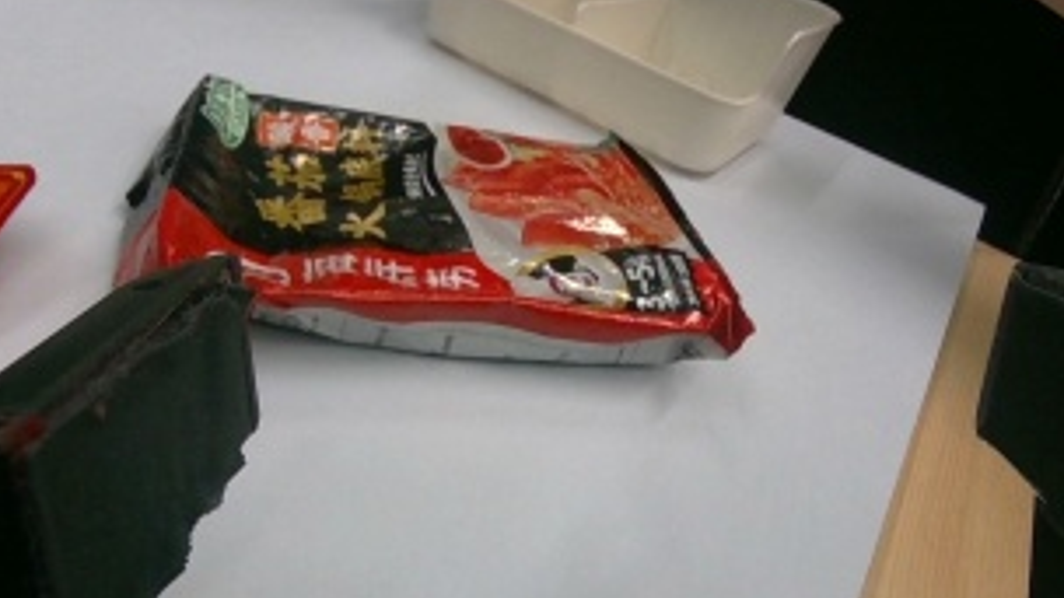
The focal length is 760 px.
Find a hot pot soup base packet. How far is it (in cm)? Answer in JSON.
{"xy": [446, 239], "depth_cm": 27.5}
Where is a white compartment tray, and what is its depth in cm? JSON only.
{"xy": [656, 40], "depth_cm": 53.5}
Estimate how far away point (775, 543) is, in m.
0.23
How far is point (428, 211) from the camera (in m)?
0.28
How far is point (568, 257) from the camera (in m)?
0.27
